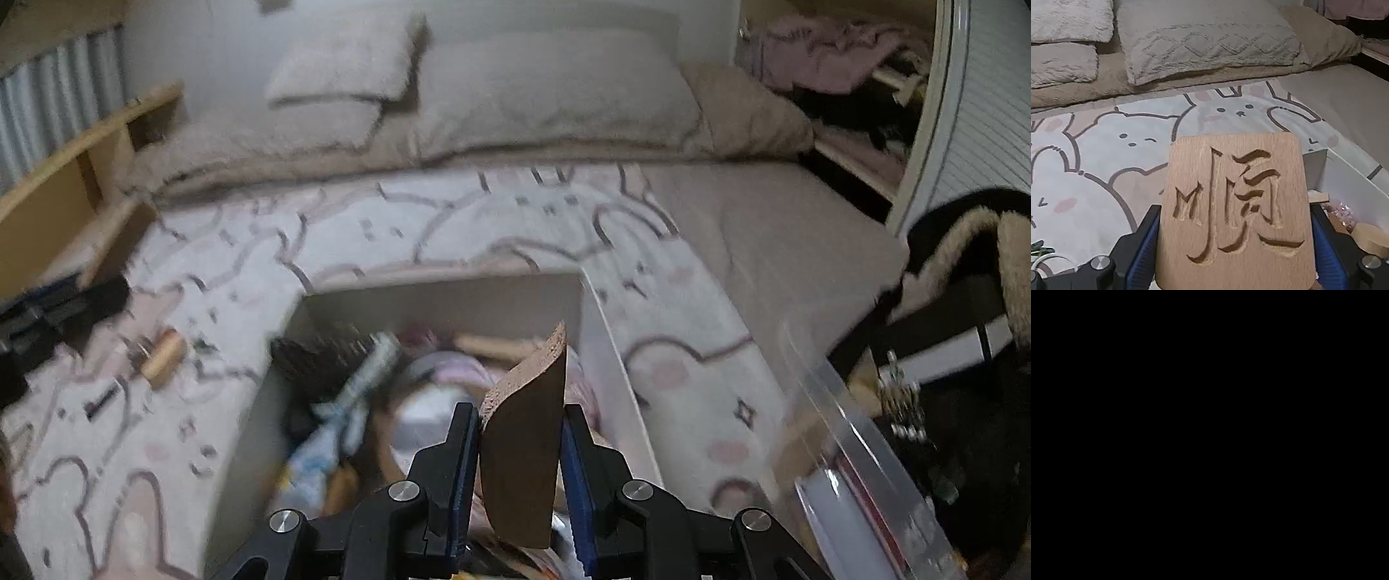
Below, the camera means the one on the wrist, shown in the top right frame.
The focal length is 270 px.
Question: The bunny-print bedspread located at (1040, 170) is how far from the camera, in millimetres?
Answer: 487 millimetres.

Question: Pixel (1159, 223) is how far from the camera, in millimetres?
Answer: 105 millimetres.

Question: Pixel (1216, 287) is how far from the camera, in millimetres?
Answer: 88 millimetres.

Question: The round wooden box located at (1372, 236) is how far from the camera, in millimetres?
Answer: 283 millimetres.

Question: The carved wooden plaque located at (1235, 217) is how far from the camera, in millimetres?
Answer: 103 millimetres.

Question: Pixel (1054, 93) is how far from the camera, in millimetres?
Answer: 696 millimetres.

